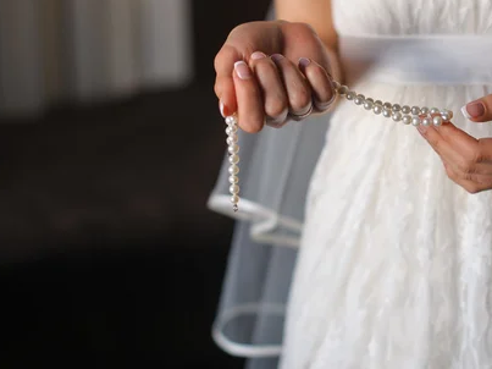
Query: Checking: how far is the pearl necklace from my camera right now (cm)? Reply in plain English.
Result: 97.3 centimetres.
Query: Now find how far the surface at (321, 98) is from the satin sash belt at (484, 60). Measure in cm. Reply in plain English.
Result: Around 19.5 centimetres, point to point.
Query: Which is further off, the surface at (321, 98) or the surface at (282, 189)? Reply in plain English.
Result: The surface at (282, 189), I'd say.
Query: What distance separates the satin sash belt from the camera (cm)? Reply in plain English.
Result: Around 104.4 centimetres.
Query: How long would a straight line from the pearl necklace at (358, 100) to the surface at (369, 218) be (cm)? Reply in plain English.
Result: Just about 14.2 centimetres.
